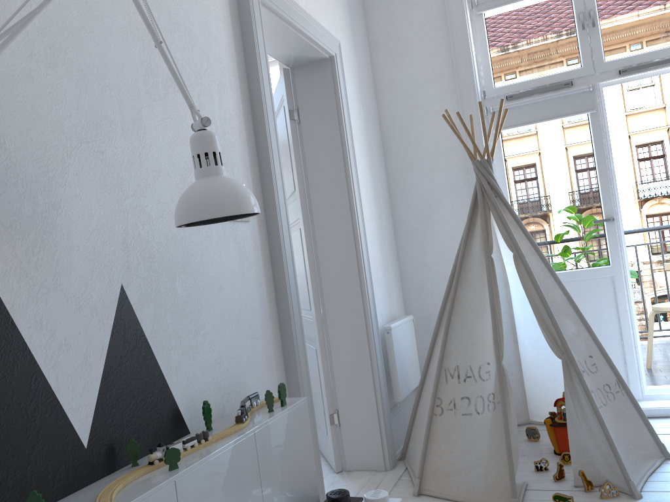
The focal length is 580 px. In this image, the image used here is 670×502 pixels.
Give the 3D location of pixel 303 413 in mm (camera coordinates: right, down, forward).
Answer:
(-97, 482, 1770)

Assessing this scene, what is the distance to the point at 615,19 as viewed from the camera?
10.7 ft

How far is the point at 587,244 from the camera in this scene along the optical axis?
3341mm

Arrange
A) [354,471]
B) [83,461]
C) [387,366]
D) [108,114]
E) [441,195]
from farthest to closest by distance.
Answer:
[441,195] → [387,366] → [354,471] → [108,114] → [83,461]

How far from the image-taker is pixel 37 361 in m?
1.14

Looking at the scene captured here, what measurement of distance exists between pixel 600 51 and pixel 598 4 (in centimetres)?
27

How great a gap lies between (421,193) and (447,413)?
1.47 meters

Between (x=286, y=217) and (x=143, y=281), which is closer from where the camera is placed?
(x=143, y=281)

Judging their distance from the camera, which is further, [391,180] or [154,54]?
[391,180]

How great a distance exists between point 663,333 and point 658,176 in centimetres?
617

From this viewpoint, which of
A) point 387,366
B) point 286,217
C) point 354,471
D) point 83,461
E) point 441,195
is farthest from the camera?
point 441,195

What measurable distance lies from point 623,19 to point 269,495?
10.3 feet

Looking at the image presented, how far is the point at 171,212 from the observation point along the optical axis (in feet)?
5.21

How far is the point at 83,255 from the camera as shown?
128cm

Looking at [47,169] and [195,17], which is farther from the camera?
[195,17]

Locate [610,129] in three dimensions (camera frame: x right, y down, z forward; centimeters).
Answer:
(1108, -509, 2330)

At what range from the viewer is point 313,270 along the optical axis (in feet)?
9.62

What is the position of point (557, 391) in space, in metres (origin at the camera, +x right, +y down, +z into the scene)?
(1.17, 0.71, 3.05)

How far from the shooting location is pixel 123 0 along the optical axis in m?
1.52

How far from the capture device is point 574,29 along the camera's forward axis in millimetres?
3339

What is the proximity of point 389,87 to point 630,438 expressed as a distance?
7.69 feet

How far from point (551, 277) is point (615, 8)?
1708mm

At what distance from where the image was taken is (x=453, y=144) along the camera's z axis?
348cm
